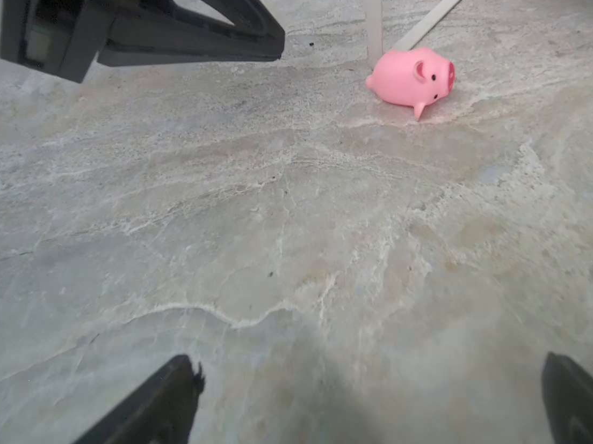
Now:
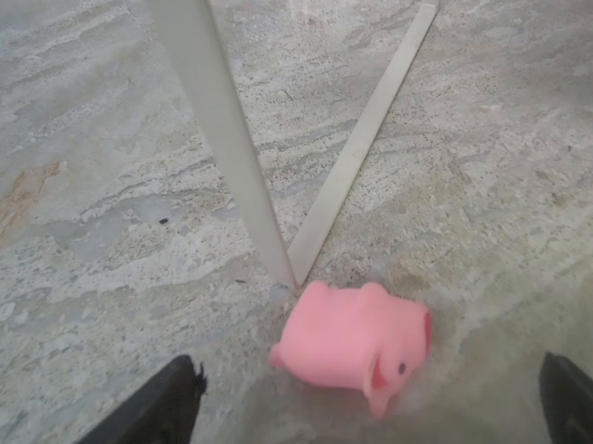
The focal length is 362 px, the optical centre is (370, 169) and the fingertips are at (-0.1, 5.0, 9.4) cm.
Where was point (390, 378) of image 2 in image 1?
[426, 79]
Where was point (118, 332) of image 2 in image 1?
[287, 81]
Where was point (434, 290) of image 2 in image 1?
[462, 83]
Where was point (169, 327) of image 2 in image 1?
[313, 82]
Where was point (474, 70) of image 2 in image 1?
out of view
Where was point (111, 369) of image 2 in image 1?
[283, 92]
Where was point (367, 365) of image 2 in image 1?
[414, 67]
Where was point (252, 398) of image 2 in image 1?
[353, 109]
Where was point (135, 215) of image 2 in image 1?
[296, 41]
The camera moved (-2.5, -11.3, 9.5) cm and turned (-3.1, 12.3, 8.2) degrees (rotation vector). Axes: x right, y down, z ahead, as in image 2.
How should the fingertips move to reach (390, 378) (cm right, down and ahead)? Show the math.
In image 1: (426, 79)
Lens distortion: small
With the camera's turn undone = (426, 79) rotated by (3.1, -12.3, -8.2) degrees = (333, 57)
Parallax in y = 57 − 378 = -321 px
Pixels from centre = 57 − 169 = -112 px
Depth = (focal length × move down − pixels from centre × move ahead) ÷ parallax = (362 × (-11.3) − (-112) × 9.5) ÷ (-321) = (-4090.6 − (-1064)) ÷ (-321) = -3026.6 ÷ (-321) = 9.4 cm
Right of the camera ≈ 0.5 cm
Down from the camera ≈ 5.1 cm
From the fingertips = (right, down, depth) − fingertips = (0.5, 5.1, 9.4) − (-0.1, 5.0, 9.4) = (0.6, 0.1, 0.0) cm
Would closing now pinch that exact spot? yes
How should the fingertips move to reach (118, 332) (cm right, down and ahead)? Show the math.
In image 1: (287, 81)
Lens distortion: small, but non-square pixels can throw off triangulation
Depth ≈ 13.2 cm
Right of the camera ≈ -9.1 cm
Down from the camera ≈ 5.6 cm
From the fingertips = (right, down, depth) − fingertips = (-9.1, 5.6, 13.2) − (-0.1, 5.0, 9.4) = (-9.0, 0.6, 3.8) cm
Would closing now pinch that exact spot? no
